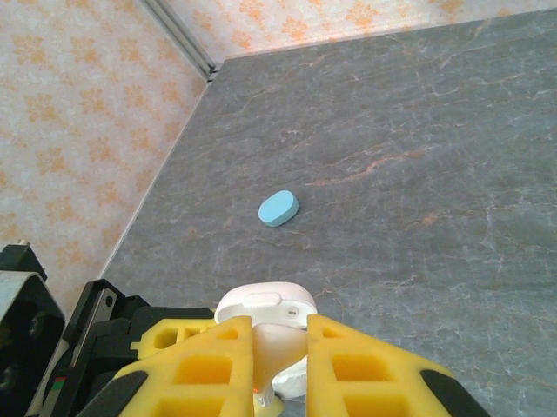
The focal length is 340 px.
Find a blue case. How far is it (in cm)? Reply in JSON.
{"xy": [278, 208], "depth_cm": 48.8}
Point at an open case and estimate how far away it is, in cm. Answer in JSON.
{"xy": [266, 307], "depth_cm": 14.5}
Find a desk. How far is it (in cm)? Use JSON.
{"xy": [418, 174], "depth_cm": 43.8}
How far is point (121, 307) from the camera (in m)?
0.20
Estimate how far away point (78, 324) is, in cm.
17.2
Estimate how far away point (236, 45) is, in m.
0.78
